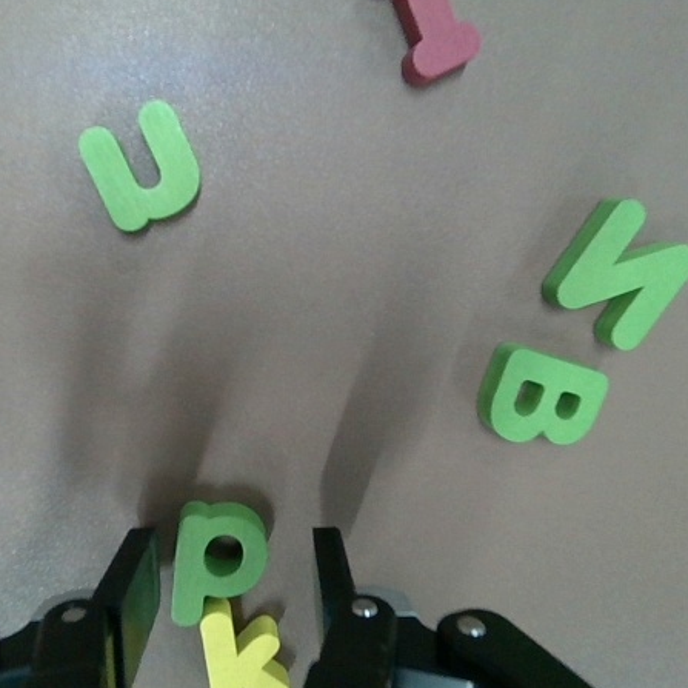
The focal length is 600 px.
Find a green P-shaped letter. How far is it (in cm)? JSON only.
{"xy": [203, 571], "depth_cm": 15.5}
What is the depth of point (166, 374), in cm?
15.1
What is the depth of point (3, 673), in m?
0.10
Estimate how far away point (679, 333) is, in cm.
16.7
